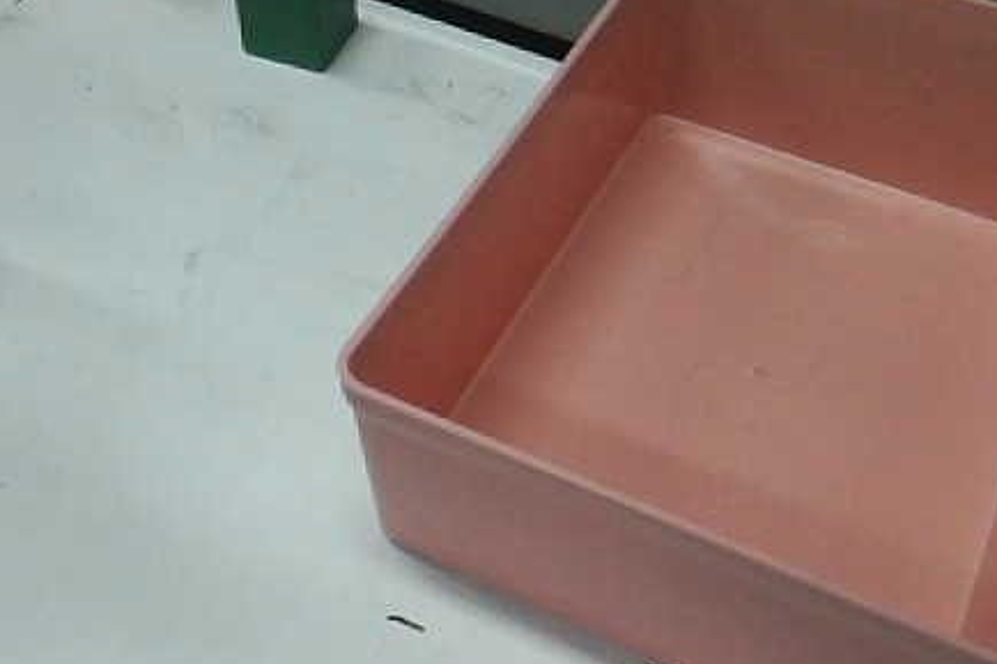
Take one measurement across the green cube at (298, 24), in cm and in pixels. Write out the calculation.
Actual size ≈ 6.2 cm
Edges: (240, 24), (354, 24)
Size in the image = 354 - 240 = 114 px
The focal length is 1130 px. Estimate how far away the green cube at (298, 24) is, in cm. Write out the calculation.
Depth = focal length * actual size / size in the image = 1130 * 6.2 / 114 = 61.5 cm
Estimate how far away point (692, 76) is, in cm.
56.8
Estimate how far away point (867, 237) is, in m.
0.547
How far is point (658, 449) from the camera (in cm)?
47.5
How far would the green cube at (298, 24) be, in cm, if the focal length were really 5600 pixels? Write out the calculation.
Depth = focal length * actual size / size in the image = 5600 * 6.2 / 114 = 304.6 cm
